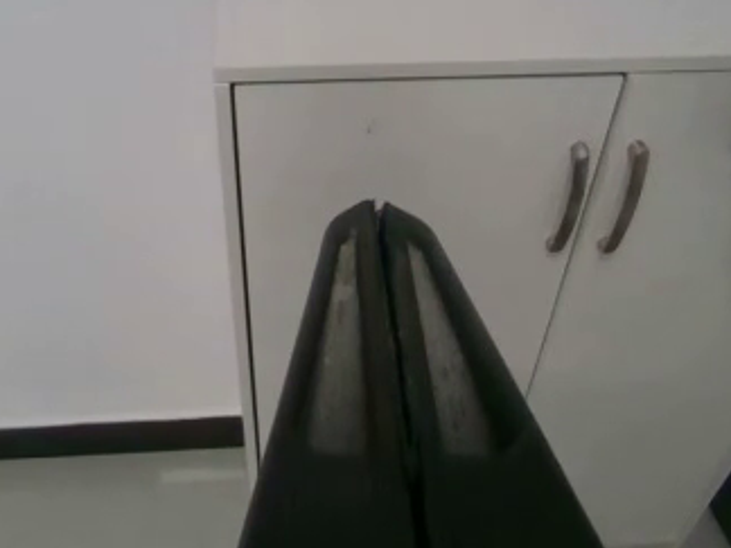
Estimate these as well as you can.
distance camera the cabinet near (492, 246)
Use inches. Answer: Estimated at 23.0 in.
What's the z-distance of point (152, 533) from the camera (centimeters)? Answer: Approximately 109.3 cm.
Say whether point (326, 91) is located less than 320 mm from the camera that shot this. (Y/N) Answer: N.
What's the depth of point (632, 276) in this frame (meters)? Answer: I'd say 0.635 m.
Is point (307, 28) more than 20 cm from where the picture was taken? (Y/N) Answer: Y.
